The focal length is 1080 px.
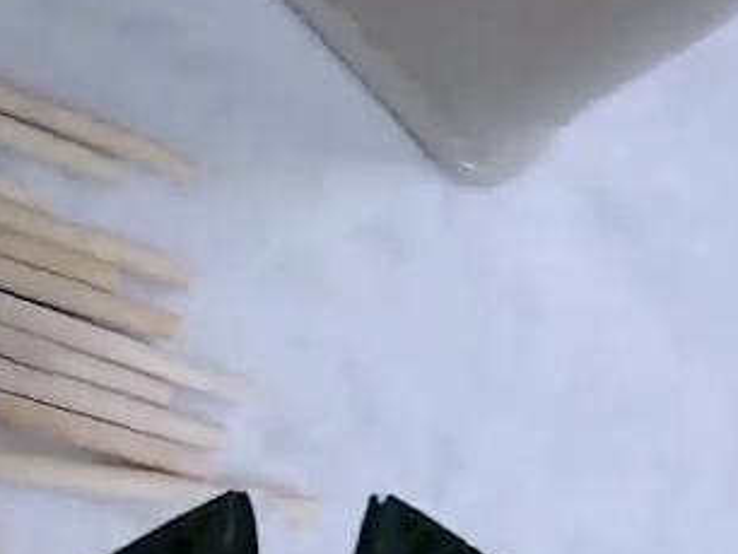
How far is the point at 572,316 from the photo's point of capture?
256mm

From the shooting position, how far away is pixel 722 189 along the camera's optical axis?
0.289 meters

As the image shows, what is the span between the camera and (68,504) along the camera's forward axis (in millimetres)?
190

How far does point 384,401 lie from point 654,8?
0.091 meters

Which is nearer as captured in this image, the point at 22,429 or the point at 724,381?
the point at 22,429

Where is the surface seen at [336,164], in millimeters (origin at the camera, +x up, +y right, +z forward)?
(24, -7, 236)

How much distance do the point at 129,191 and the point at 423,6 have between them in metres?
0.068

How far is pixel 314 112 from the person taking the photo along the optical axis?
9.33 inches

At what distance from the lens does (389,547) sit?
0.118 meters

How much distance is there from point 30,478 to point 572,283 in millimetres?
134

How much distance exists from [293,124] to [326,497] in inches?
3.12

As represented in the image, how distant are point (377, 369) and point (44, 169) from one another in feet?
0.256

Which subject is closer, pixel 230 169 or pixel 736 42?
pixel 230 169

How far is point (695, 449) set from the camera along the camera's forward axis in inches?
10.28

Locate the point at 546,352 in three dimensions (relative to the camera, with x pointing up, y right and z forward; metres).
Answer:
(-0.017, 0.040, 0.250)

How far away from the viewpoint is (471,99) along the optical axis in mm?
229

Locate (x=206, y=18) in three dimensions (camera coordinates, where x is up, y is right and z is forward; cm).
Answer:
(5.4, -3.4, 23.0)

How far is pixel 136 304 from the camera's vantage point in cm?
20.3

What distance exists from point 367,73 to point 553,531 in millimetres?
108

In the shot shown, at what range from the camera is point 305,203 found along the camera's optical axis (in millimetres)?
230

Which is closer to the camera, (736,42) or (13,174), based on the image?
(13,174)
